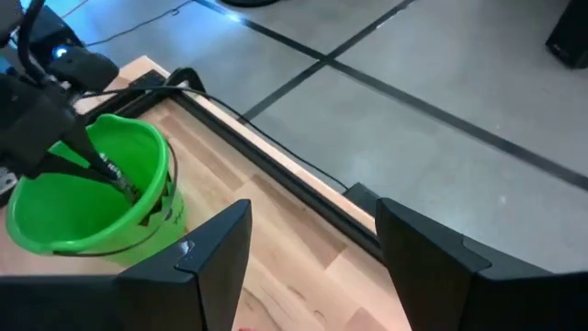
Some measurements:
- What side-to-side motion aligns the claw with the bar at pixel (117, 175)? (Unit: centimeters)
- Something like 21.2 cm left.
- After going 30 cm forward, am I still short of the bar at pixel (117, 175)?
- no
